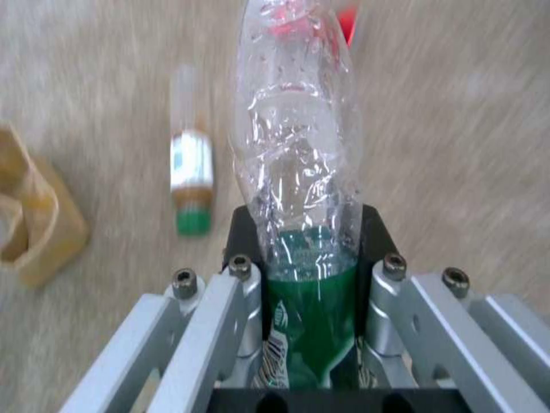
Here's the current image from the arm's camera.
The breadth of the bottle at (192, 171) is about 5 cm.
